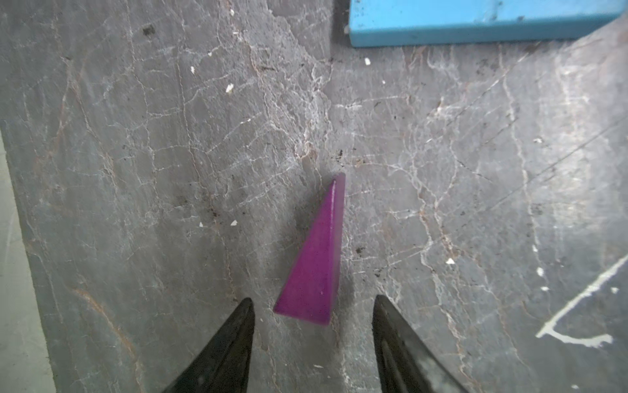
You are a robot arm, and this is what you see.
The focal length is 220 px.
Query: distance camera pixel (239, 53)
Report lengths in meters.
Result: 0.116 meters
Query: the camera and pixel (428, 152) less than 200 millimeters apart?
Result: yes
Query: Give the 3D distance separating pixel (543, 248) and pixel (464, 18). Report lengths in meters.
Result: 0.092 meters
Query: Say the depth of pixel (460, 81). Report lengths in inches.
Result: 3.6 inches
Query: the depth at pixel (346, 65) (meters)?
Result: 0.103 meters
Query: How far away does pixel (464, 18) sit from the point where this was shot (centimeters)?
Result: 7.7 centimeters
